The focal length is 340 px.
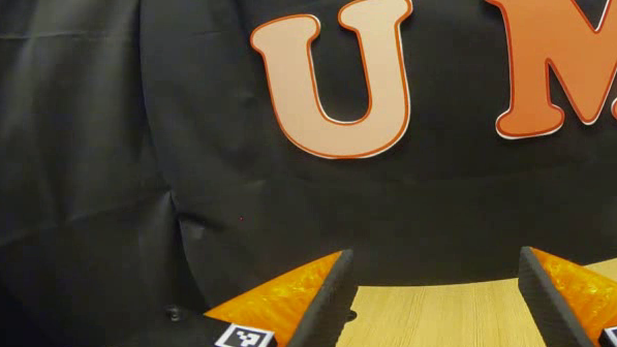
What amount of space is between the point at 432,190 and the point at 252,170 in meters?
0.26

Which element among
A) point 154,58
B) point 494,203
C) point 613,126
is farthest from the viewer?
point 154,58

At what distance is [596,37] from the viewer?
0.21 meters

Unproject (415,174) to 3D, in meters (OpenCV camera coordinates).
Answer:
(0.126, 0.002, 0.376)

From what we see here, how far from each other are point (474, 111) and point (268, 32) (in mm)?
287

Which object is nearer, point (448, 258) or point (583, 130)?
point (583, 130)

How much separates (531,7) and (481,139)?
178mm

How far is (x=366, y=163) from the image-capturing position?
0.40 meters

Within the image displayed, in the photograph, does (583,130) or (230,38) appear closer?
(583,130)

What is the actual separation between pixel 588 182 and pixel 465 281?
0.22 m

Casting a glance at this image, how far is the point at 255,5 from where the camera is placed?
1.329ft

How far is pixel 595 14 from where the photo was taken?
205mm

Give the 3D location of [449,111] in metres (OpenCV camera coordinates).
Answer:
(0.153, -0.077, 0.331)

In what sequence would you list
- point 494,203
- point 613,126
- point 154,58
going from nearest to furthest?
point 613,126 → point 494,203 → point 154,58

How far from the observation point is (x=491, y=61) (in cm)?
28.8

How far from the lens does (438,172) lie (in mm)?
363

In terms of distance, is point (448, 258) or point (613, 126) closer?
point (613, 126)

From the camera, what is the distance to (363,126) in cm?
38.1

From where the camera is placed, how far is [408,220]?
40.1cm

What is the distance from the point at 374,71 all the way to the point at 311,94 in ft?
0.29

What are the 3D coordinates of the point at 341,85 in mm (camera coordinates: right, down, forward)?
(37, -119, 381)

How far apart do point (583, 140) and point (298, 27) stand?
37.8cm

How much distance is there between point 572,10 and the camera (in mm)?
218
